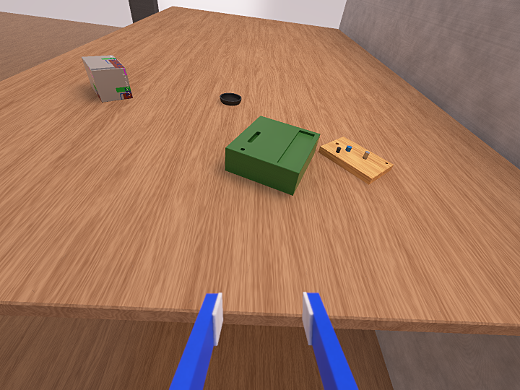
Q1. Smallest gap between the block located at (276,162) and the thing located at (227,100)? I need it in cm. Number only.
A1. 14

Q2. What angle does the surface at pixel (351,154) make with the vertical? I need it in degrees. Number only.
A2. 88

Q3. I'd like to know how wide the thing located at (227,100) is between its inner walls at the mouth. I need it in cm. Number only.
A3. 4

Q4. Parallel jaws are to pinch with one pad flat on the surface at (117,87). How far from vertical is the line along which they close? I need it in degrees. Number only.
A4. 90

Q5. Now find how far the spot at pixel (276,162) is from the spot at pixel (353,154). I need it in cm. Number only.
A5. 17

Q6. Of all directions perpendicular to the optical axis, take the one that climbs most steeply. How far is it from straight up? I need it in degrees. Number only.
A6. 43

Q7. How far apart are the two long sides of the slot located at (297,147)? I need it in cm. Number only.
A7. 3

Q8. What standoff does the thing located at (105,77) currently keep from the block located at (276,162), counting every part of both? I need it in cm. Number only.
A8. 29

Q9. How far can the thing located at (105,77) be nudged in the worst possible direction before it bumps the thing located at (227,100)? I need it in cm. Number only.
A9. 19

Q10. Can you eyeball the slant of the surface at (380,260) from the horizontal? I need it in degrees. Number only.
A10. 0

